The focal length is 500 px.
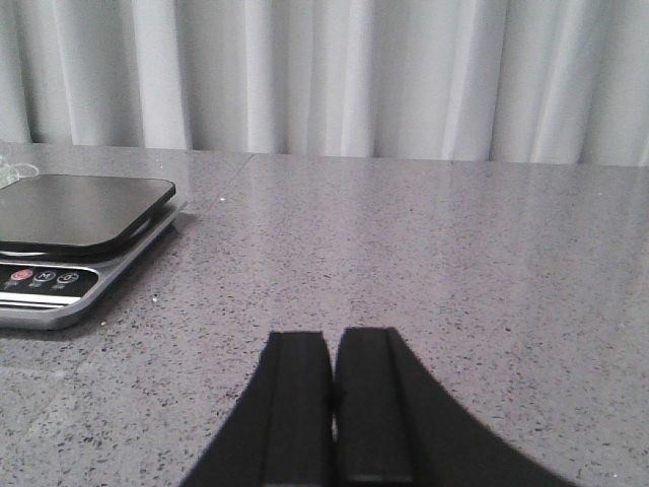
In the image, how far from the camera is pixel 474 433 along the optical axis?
2.84 inches

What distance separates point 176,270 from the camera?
14.49 inches

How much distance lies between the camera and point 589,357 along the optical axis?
28.6 cm

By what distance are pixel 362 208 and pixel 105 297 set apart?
0.858 ft

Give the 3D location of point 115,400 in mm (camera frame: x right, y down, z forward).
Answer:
(-100, 82, 244)

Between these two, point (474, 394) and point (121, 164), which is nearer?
point (474, 394)

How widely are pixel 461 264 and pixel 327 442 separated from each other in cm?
33.7

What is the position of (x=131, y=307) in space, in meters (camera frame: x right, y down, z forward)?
(-0.121, 0.048, 0.319)

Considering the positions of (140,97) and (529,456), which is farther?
(140,97)

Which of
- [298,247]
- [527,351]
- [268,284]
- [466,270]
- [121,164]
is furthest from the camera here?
[121,164]

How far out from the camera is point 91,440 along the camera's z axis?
8.71 inches

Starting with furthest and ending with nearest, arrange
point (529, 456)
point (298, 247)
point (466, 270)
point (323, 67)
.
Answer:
1. point (323, 67)
2. point (298, 247)
3. point (466, 270)
4. point (529, 456)

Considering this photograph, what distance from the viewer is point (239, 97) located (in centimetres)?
70.1

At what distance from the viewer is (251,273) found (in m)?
0.369

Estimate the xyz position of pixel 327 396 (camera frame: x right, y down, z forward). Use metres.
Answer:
(0.001, 0.028, 0.086)

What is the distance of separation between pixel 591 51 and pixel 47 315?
2.163 feet

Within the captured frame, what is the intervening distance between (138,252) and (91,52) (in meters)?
0.452

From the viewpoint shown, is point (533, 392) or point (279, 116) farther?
point (279, 116)

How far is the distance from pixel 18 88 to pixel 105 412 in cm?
63.3

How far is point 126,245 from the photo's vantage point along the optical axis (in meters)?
0.350

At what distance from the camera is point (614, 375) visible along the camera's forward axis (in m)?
0.271

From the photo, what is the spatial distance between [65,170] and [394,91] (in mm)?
426

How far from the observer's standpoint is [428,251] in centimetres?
41.4
